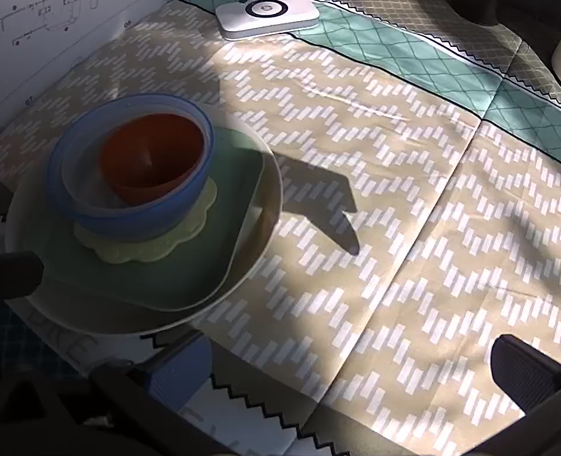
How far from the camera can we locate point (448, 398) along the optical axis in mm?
218

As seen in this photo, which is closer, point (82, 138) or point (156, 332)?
point (156, 332)

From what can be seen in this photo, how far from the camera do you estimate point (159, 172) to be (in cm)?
27.3

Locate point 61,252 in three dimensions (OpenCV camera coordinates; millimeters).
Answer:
(-141, 15, 256)

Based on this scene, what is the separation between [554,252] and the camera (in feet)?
0.903

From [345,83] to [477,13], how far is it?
0.238 m

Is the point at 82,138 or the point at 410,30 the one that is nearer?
the point at 82,138

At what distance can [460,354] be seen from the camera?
0.233 m

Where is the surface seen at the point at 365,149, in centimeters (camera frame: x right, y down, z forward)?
(6.4, -5.9, 32.2)

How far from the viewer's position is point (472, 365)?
22.9 centimetres

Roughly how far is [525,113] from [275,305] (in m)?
0.304

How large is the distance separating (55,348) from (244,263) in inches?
4.86

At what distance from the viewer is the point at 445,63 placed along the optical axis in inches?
15.65

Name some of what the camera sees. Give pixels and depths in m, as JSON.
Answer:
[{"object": "worktop", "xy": [508, 227], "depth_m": 0.288}]

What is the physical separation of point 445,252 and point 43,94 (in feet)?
1.305

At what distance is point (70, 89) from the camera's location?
365mm

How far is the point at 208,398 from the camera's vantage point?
214 mm
